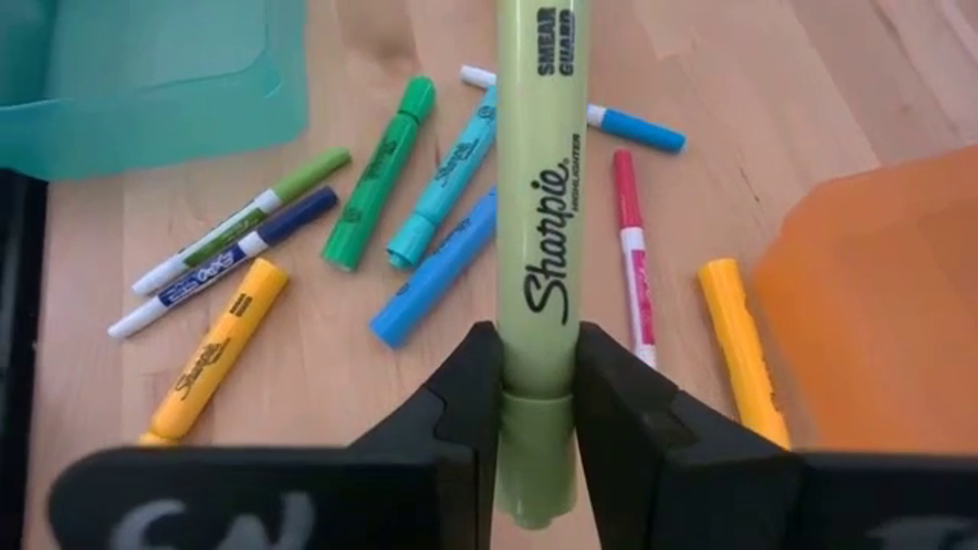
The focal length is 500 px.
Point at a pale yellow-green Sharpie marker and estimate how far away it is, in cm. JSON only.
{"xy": [541, 84], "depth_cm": 9.1}
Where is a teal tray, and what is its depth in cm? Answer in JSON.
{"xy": [138, 66], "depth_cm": 32.0}
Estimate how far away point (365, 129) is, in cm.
29.9
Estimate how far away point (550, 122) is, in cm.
9.1
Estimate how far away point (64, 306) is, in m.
0.270
